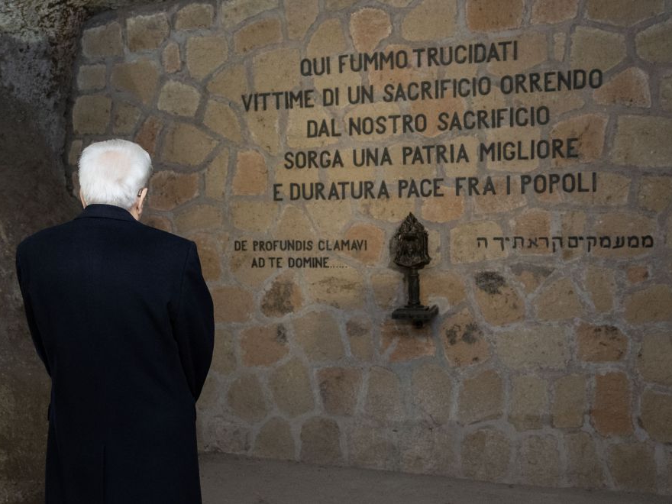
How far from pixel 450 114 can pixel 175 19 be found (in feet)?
4.50

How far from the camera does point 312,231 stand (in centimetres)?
327

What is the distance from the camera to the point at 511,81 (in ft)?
9.72

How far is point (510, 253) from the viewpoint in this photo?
2.99 meters

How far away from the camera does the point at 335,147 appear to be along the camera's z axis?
3.22 m

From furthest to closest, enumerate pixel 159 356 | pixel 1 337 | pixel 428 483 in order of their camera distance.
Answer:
pixel 428 483
pixel 1 337
pixel 159 356

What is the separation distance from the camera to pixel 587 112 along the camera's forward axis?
2.88 m

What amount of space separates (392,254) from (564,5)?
1174 millimetres

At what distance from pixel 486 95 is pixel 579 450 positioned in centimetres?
143

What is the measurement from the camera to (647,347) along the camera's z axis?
2857 mm

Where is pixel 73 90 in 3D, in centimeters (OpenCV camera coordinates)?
(-128, -79, 366)

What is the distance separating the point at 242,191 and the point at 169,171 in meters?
0.39

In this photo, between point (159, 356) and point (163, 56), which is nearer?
point (159, 356)

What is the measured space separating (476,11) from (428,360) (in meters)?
1.42

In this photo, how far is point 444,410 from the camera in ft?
10.2

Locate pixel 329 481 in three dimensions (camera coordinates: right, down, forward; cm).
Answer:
(-3, 95, 311)

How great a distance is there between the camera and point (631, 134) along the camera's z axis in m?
2.84

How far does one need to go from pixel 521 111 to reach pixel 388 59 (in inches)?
23.4

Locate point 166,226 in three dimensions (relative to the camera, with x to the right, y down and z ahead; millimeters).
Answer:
(-797, -120, 3526)

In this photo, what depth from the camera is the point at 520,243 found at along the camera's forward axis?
117 inches

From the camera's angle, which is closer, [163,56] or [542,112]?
[542,112]

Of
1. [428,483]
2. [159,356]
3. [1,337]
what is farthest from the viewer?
[428,483]

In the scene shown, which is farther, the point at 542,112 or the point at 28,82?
the point at 28,82
